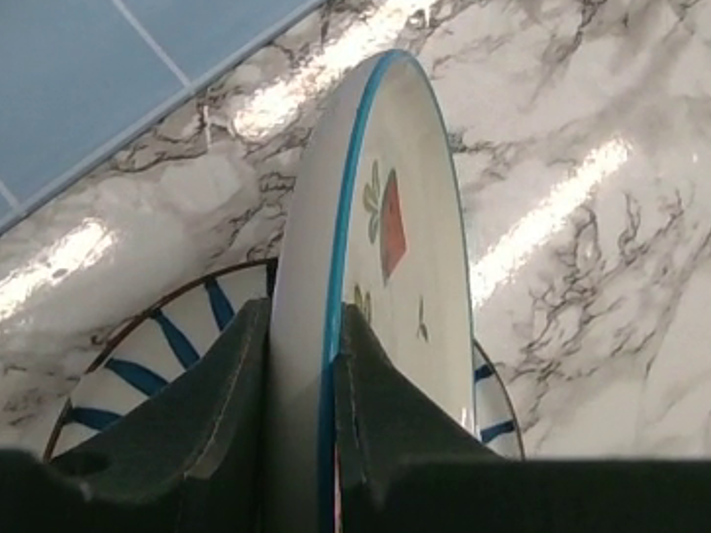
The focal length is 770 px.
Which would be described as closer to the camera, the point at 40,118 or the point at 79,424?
the point at 79,424

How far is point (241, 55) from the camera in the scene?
32.1 cm

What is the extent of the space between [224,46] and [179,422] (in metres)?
0.26

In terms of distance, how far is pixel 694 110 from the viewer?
1.341ft

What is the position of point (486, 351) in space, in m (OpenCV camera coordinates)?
(0.061, 0.039, 0.362)

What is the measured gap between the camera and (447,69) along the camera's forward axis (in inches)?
14.18

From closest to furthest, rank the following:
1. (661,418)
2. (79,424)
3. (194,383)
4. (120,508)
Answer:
(120,508)
(194,383)
(79,424)
(661,418)

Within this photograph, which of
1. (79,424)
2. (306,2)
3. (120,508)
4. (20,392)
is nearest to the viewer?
(120,508)

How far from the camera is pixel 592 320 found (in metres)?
0.38

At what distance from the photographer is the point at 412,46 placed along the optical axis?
1.163 ft

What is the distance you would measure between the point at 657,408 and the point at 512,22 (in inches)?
8.12

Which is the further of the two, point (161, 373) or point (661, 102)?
point (661, 102)

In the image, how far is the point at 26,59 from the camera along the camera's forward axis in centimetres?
29.4

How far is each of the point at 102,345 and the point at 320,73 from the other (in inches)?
5.86

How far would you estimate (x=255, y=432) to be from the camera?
106mm

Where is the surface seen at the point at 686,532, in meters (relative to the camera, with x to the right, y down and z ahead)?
(0.014, 0.011, 0.033)

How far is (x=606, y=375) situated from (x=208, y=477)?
0.34 m

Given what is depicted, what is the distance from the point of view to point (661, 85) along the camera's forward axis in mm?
402

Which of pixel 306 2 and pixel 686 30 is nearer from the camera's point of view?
pixel 306 2

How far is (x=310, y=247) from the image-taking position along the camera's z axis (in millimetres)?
126

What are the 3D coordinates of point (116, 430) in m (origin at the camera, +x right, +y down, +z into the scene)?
(-0.027, 0.018, 0.086)

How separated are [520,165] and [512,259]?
0.05 m
